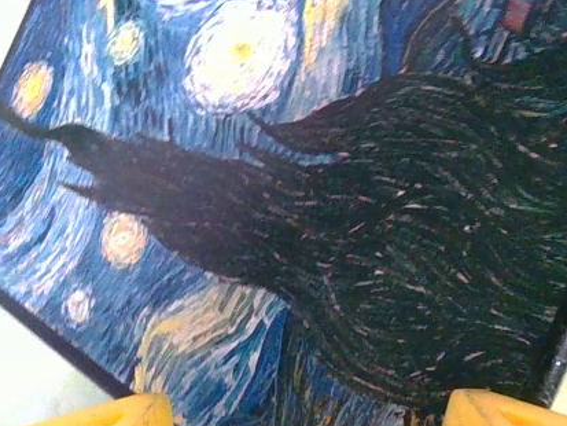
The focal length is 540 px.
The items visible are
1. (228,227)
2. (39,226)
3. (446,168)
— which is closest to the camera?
(446,168)

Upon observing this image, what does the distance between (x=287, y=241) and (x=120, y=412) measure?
0.173ft

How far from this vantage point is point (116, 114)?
0.508 feet

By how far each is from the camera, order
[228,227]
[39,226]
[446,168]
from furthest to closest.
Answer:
[39,226] → [228,227] → [446,168]

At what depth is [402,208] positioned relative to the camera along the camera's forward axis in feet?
0.36

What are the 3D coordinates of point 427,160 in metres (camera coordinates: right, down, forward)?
(0.029, -0.011, 0.108)

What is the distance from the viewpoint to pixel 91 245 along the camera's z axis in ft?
0.50

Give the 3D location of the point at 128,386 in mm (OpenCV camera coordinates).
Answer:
(-39, 44, 138)

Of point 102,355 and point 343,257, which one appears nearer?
point 343,257

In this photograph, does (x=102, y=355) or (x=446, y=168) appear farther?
(x=102, y=355)

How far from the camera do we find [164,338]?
13.5 centimetres

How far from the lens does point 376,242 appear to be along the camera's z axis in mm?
110

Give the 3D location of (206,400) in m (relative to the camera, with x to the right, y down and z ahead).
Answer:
(-0.018, 0.044, 0.126)

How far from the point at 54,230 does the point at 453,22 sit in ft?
0.40

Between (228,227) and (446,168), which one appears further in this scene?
(228,227)

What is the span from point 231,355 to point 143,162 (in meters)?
0.06

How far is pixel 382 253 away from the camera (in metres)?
0.11

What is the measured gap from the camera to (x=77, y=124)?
163 mm

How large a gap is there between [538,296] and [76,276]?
0.394 ft

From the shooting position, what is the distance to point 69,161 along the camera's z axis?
16.3 centimetres

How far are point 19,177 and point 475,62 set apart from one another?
0.14m

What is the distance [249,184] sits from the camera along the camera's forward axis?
129mm

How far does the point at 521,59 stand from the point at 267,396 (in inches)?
3.42
